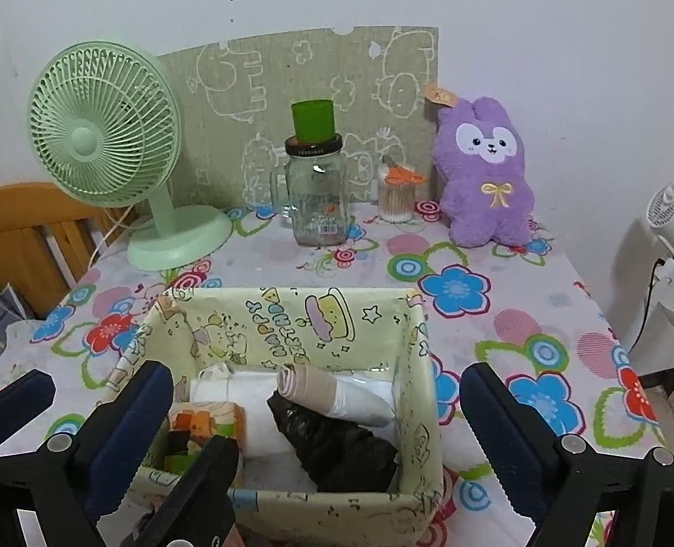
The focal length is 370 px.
**Question:** camera distance: the spot at (x=220, y=226) less than the spot at (x=219, y=330)? (yes/no)
**Answer:** No

**Question:** the spot at (x=112, y=448) vs the spot at (x=508, y=384), which is further away
**Answer:** The spot at (x=508, y=384)

**Question:** From this vantage point, how far off is the spot at (x=294, y=3)?
**Answer:** 42.4 centimetres

**Question:** Figure out whether the spot at (x=433, y=404) or the spot at (x=548, y=274) is nearer the camera.
**Answer:** The spot at (x=433, y=404)

